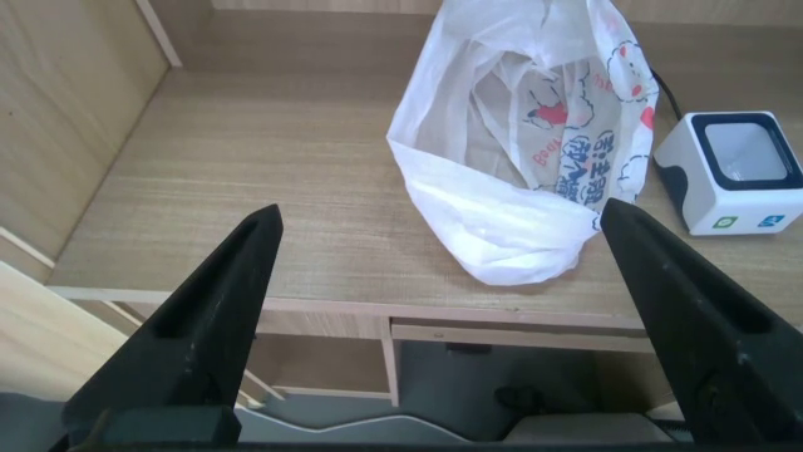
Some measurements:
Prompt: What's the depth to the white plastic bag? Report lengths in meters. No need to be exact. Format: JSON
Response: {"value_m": 0.49}

